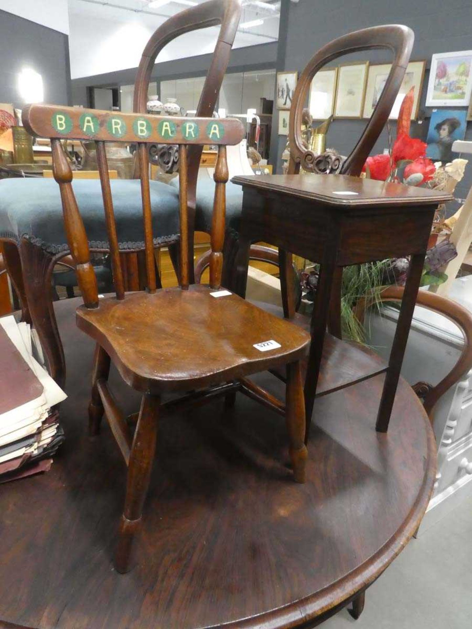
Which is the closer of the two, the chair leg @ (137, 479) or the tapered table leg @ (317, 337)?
The chair leg
